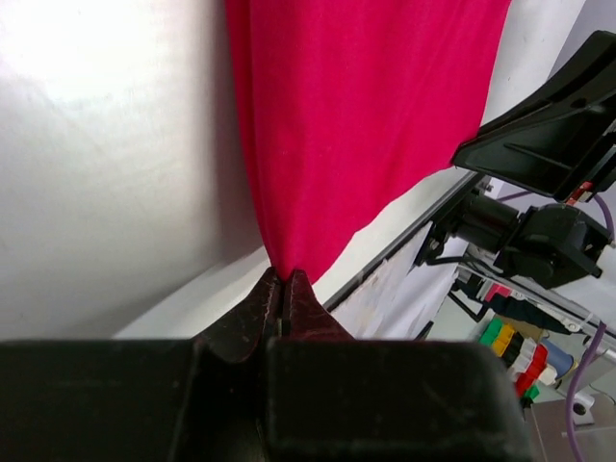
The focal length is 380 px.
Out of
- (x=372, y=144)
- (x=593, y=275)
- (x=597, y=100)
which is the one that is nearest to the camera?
(x=372, y=144)

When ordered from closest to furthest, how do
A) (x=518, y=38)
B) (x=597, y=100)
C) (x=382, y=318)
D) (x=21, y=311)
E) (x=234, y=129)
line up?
(x=21, y=311)
(x=234, y=129)
(x=597, y=100)
(x=518, y=38)
(x=382, y=318)

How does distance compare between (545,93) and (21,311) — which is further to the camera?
(545,93)

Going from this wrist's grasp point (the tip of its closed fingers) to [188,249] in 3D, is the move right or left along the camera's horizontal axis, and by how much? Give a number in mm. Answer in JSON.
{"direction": "left", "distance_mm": 35}

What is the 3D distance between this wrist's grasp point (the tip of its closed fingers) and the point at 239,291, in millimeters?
37

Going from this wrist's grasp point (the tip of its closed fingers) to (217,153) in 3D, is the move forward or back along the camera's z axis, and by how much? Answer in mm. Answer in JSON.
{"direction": "back", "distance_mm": 26}

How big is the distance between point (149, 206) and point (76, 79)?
0.134ft

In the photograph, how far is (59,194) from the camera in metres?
0.090

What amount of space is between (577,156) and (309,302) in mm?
248

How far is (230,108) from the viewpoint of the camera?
11.9 centimetres

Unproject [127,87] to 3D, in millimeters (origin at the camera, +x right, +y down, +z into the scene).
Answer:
(-42, -36, 90)

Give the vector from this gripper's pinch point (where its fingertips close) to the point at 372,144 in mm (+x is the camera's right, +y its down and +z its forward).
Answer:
(39, -59, 28)

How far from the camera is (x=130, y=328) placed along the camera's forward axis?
0.435ft

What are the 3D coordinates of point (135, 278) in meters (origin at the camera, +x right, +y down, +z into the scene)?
(-0.054, 0.014, 0.122)

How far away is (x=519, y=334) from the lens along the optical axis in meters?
2.683

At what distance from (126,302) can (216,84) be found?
7.6 cm

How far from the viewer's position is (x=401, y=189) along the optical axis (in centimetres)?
23.4

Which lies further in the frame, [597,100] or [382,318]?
[382,318]

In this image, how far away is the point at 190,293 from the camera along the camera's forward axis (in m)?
0.149

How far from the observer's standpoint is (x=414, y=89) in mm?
185

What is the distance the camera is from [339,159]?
0.156m

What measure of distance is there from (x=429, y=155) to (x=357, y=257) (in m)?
0.088

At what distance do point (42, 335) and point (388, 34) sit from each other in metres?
0.157

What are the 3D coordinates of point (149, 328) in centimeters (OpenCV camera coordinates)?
(-5.6, 3.5, 14.1)

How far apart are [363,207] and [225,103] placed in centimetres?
10.6

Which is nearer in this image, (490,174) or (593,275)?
(490,174)

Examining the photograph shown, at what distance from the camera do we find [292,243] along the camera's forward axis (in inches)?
5.51
